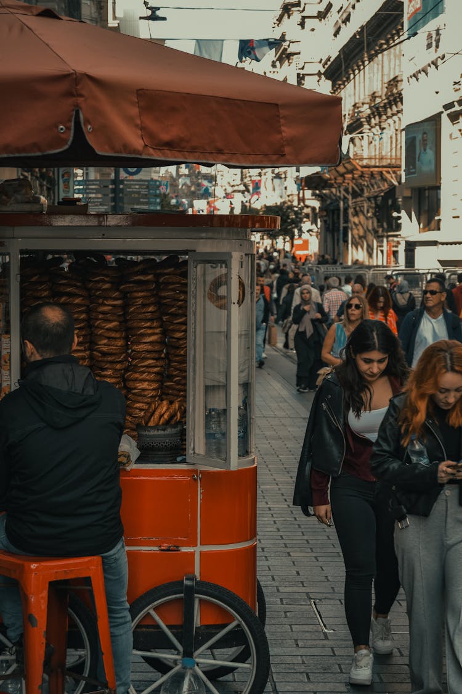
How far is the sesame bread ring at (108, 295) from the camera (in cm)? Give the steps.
Edges: (90, 293), (122, 297)
Real size ~ 15.1 cm
Apparent size = sqrt((122 - 90)**2 + (297 - 293)**2) = 32 px
Focal length ~ 2200 px
Distance = focal length * real size / apparent size = 2200 * 15.1 / 32 = 1038.1 cm
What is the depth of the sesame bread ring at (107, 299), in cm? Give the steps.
Edges: (90, 298), (123, 299)
Real size ~ 15.2 cm
Apparent size = sqrt((123 - 90)**2 + (299 - 298)**2) = 33 px
Distance = focal length * real size / apparent size = 2200 * 15.2 / 33 = 1013.3 cm
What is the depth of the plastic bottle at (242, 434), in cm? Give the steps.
Edges: (242, 405), (242, 457)
Real size ~ 23.9 cm
Apparent size = 457 - 405 = 52 px
Distance = focal length * real size / apparent size = 2200 * 23.9 / 52 = 1011.2 cm
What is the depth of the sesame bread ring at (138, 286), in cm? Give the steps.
Edges: (121, 286), (155, 288)
Real size ~ 16.2 cm
Apparent size = sqrt((155 - 121)**2 + (288 - 286)**2) = 34 px
Distance = focal length * real size / apparent size = 2200 * 16.2 / 34 = 1048.2 cm
